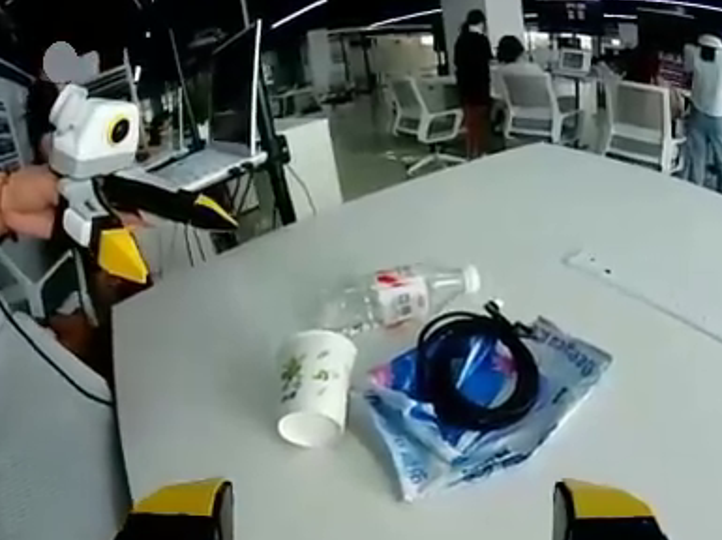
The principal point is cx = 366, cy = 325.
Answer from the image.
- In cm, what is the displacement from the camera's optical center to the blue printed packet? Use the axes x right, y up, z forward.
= 3.6, -10.9, 27.5
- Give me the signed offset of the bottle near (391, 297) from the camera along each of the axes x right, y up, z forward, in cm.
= 0.5, 1.1, 40.5
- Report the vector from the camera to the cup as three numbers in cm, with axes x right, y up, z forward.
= -5.4, -4.1, 32.0
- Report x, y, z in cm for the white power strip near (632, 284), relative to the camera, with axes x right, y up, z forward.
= 31.7, 3.0, 43.9
